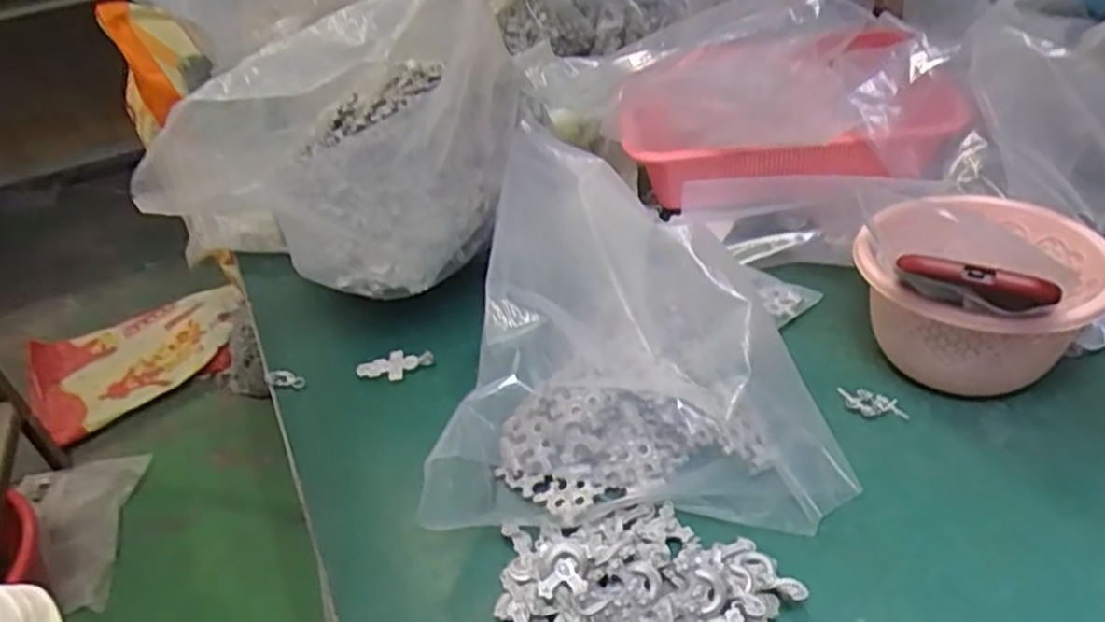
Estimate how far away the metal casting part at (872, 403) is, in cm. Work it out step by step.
Endpoints: (839, 395), (909, 416)
Actual size ~ 4.9 cm
Apparent size = sqrt((909 - 839)**2 + (416 - 395)**2) = 73 px
Focal length ~ 750 px
Distance from the camera = focal length * actual size / apparent size = 750 * 4.9 / 73 = 50.3 cm
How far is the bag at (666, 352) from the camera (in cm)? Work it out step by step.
Endpoints: (420, 492), (860, 489)
Actual size ~ 30.7 cm
Apparent size = sqrt((860 - 420)**2 + (492 - 489)**2) = 440 px
Distance from the camera = focal length * actual size / apparent size = 750 * 30.7 / 440 = 52.3 cm
